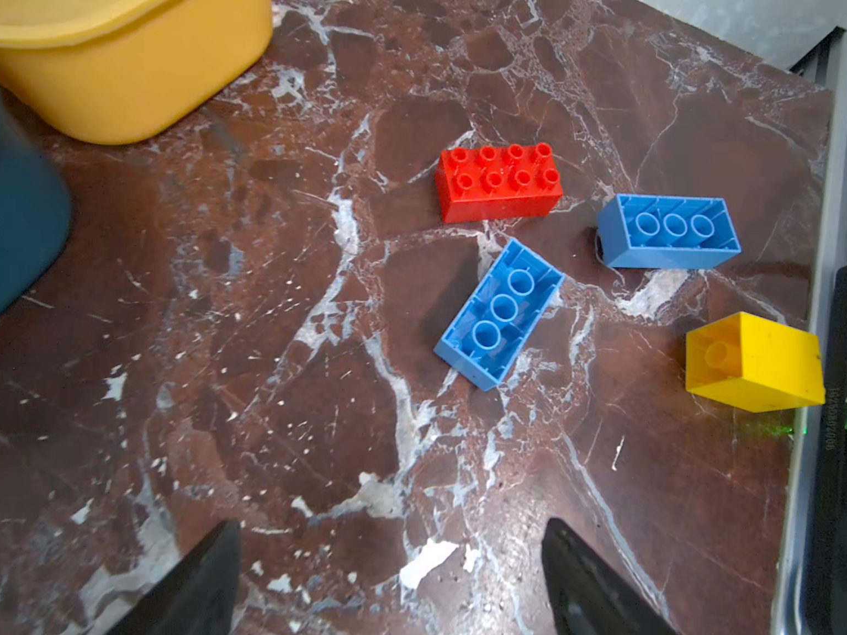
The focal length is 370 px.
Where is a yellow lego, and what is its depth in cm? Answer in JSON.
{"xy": [755, 366], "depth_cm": 16.8}
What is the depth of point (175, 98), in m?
0.19
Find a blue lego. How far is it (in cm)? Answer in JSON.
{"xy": [493, 325], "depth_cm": 17.2}
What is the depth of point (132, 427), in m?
0.17
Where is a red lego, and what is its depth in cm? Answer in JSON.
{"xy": [493, 183], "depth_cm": 20.0}
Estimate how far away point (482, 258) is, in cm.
20.8
